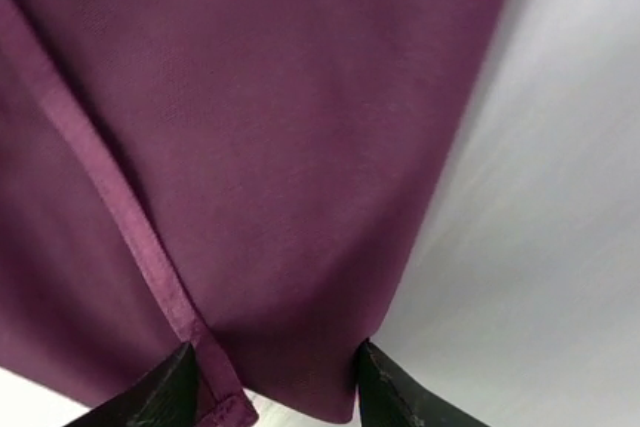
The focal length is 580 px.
Query: Give the straight-line distance between the napkin at (257, 94) and the tool tip.
Result: roughly 64 mm
